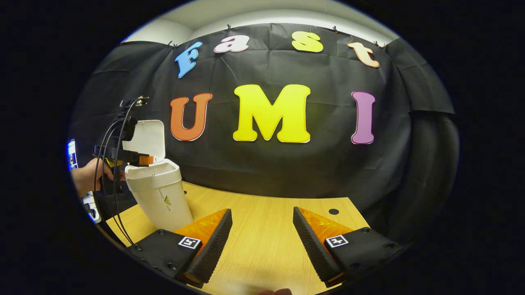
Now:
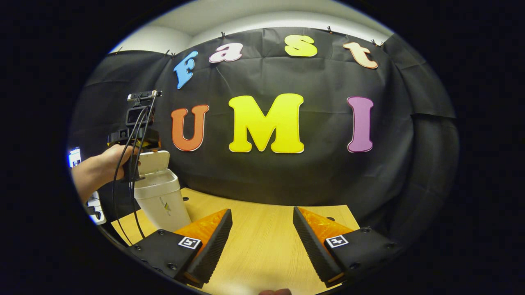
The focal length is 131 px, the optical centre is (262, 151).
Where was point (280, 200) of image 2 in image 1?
[283, 192]
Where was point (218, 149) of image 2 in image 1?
[221, 138]
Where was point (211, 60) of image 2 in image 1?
[216, 50]
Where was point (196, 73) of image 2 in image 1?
[199, 62]
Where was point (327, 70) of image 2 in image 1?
[332, 65]
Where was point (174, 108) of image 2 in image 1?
[173, 97]
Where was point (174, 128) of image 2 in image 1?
[173, 117]
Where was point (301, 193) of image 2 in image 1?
[305, 184]
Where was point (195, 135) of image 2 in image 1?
[196, 124]
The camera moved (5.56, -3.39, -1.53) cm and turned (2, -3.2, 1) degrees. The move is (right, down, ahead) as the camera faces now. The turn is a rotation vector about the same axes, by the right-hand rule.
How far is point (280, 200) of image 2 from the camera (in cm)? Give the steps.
Same point in image 1: (283, 192)
Lens distortion: too large to triangulate
Depth by eye ≈ 65.2 cm
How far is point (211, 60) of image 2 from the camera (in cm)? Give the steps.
Same point in image 1: (216, 50)
Lens distortion: too large to triangulate
Depth by eye ≈ 59.3 cm
